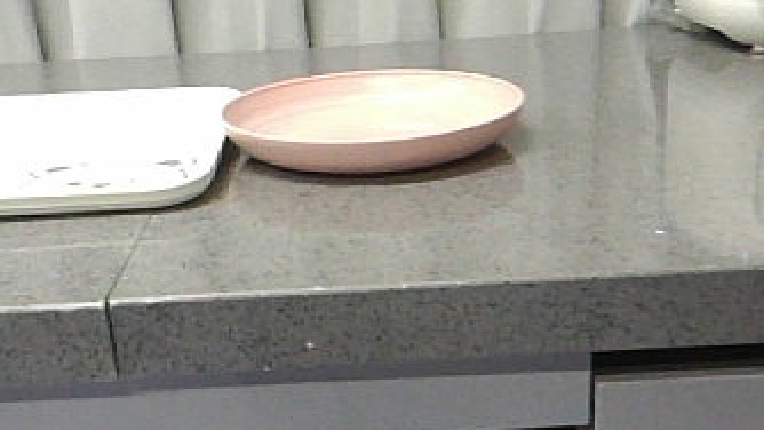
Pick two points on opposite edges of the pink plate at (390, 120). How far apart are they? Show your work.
Physical span ≈ 19.0 cm
Endpoints: (227, 128), (515, 115)
Span in the image = √((515 − 227)² + (128 − 115)²) = 288 px
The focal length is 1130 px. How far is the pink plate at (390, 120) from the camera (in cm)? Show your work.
Distance from the camera = focal length × physical span ÷ span in the image = 1130 × 19.0 ÷ 288 = 74.5 cm
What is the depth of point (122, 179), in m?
0.689
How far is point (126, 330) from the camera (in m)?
0.524
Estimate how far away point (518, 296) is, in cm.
51.8
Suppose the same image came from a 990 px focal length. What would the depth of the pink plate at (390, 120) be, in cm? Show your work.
Distance from the camera = focal length × physical span ÷ span in the image = 990 × 19.0 ÷ 288 = 65.3 cm
